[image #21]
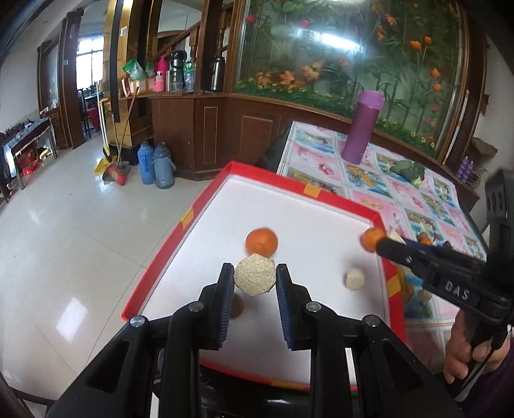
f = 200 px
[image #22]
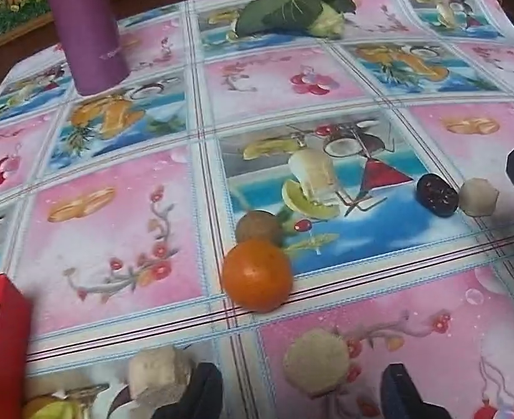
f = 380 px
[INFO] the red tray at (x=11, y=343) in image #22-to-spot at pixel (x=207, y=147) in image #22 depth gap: 0.113 m
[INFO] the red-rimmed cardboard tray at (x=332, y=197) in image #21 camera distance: 0.297 m
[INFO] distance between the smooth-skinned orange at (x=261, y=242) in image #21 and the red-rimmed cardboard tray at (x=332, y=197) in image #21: 0.166 m
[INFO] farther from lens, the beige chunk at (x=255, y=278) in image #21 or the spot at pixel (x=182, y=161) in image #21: the spot at pixel (x=182, y=161) in image #21
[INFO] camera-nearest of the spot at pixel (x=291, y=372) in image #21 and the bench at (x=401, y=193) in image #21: the spot at pixel (x=291, y=372) in image #21
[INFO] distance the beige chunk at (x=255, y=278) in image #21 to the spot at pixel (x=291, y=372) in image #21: 0.102 m
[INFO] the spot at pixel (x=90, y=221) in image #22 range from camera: 0.234 m
